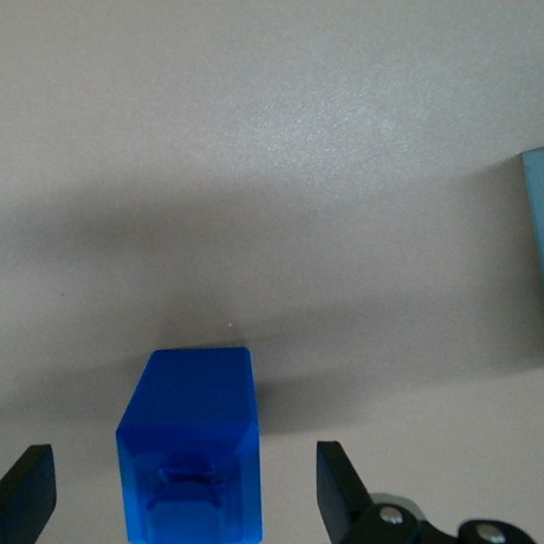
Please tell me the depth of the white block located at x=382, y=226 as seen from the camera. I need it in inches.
white block not found
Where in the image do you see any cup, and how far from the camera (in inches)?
cup not visible
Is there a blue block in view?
yes
